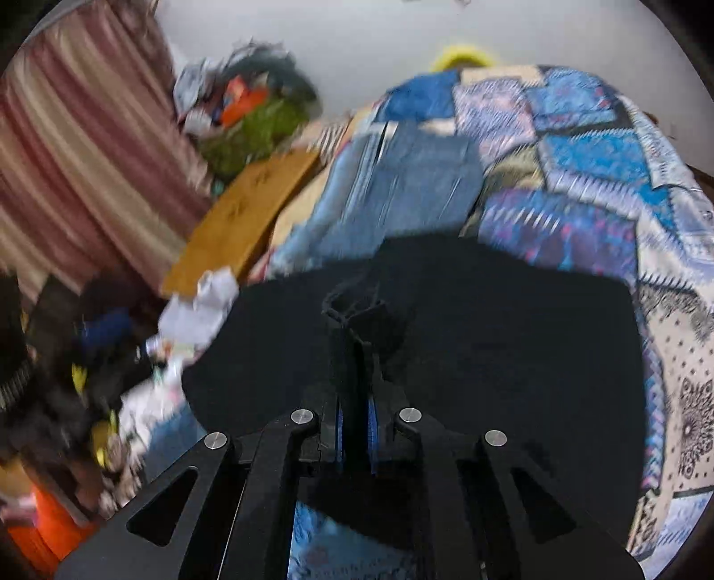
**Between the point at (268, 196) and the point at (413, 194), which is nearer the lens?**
The point at (413, 194)

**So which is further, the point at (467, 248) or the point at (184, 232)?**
The point at (184, 232)

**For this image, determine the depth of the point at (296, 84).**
Approximately 1.162 m

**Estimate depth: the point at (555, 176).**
Approximately 0.216 m

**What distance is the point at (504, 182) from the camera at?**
Approximately 0.263 m

